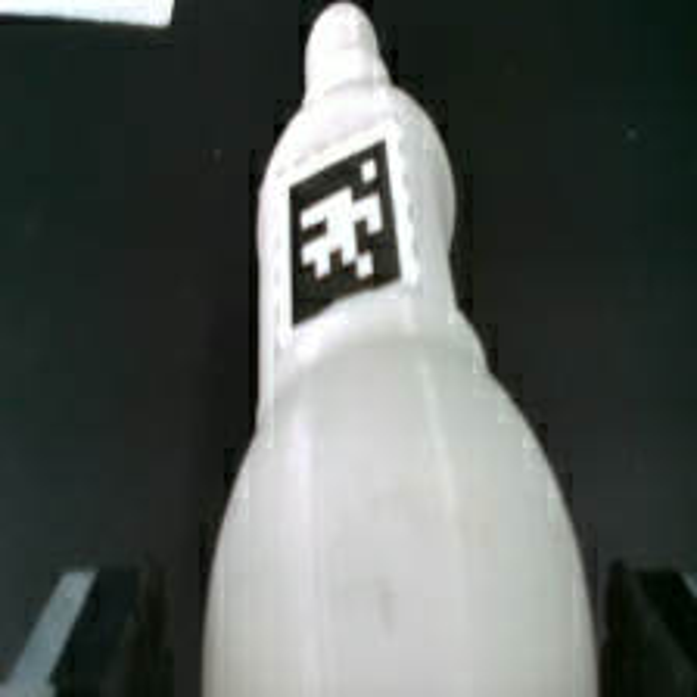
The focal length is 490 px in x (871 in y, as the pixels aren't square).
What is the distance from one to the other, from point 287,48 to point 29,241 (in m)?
0.081

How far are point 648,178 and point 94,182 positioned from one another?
0.536 feet

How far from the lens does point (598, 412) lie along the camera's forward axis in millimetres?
127

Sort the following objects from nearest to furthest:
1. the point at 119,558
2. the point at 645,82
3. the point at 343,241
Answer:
1. the point at 343,241
2. the point at 119,558
3. the point at 645,82

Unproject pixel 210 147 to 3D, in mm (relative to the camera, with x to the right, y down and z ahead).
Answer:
(-43, -33, 148)

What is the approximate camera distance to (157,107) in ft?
0.496

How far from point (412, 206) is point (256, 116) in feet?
0.289

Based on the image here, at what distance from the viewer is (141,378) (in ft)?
0.417

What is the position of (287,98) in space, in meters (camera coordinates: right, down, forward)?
(-0.020, -0.043, 0.152)

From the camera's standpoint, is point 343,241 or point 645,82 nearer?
point 343,241

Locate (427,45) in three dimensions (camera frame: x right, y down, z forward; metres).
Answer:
(0.024, -0.054, 0.160)

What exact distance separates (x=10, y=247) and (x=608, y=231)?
16.9cm

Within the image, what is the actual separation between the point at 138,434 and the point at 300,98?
7.3cm

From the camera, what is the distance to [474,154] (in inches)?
5.85

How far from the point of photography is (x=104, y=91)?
152 millimetres

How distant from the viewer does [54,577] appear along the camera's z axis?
0.114 m

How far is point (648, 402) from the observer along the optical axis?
0.420 feet

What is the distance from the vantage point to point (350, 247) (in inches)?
2.98

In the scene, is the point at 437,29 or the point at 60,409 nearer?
the point at 60,409

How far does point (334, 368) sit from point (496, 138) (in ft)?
0.342

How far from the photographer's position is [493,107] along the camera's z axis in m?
0.154

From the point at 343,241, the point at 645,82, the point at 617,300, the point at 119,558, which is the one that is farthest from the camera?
the point at 645,82

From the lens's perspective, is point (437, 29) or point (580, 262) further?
point (437, 29)
